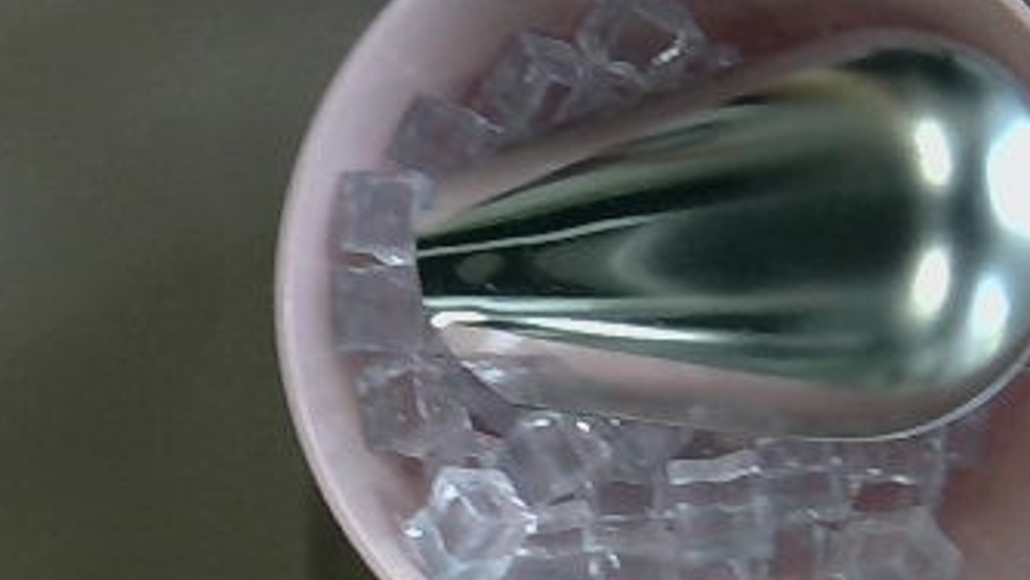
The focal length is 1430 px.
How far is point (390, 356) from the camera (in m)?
0.369
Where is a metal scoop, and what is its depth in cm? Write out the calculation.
Location: (828, 251)
Endpoints: (882, 45), (978, 396)
Size in the image = sqrt((978 - 882)^2 + (396 - 45)^2) = 364 px
True size: about 8.3 cm
Distance from the camera = focal length * true size / size in the image = 1430 * 8.3 / 364 = 32.6 cm
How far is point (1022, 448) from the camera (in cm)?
36.0
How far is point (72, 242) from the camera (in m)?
0.431
